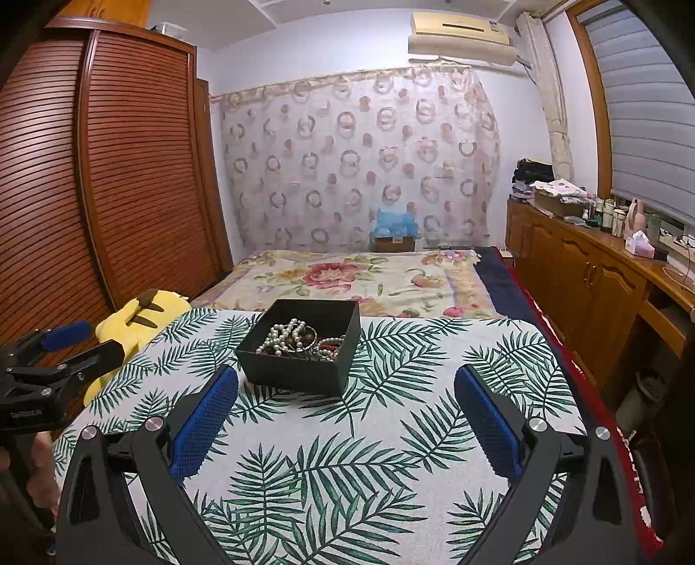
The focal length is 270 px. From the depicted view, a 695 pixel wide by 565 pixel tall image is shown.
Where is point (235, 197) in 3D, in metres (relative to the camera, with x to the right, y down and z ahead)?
(-0.996, -0.868, 2.163)

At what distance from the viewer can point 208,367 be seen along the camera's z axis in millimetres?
351

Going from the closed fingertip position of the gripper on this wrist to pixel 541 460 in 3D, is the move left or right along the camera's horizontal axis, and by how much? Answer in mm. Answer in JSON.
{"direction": "right", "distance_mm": 51}

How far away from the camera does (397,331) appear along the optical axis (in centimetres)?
38.9

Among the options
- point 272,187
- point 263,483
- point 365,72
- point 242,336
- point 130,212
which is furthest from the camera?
point 272,187

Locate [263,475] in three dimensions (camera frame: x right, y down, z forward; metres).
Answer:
(-0.079, 0.174, 0.205)

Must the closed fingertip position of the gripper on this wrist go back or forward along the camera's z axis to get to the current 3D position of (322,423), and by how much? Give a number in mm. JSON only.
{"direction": "forward", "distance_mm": 131}

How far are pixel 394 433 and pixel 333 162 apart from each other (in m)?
2.09

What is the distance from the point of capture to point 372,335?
0.39 metres

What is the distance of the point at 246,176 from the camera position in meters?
2.07

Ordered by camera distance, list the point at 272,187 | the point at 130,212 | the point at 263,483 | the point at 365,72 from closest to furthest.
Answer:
the point at 263,483, the point at 130,212, the point at 365,72, the point at 272,187

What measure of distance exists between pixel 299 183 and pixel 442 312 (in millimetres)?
1663

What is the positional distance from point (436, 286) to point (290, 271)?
2.425ft

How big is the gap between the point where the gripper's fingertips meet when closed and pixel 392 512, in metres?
0.15

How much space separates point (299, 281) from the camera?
4.205ft

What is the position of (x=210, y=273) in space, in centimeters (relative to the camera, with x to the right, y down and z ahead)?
(-74.5, -10.9, 134.2)

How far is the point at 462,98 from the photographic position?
1.54 m

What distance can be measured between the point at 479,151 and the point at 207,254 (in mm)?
2051

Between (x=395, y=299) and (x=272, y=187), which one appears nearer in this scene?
(x=395, y=299)

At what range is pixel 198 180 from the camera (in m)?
1.17

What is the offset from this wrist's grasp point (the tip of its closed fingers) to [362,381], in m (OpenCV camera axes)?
(0.019, 0.070, 0.182)

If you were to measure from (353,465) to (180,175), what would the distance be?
1.38 meters

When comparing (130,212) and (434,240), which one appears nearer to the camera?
(130,212)

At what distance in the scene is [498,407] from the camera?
74mm

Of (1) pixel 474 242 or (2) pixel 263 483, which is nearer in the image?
(2) pixel 263 483

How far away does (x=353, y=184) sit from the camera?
201.9 cm

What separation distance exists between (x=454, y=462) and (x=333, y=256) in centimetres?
136.1
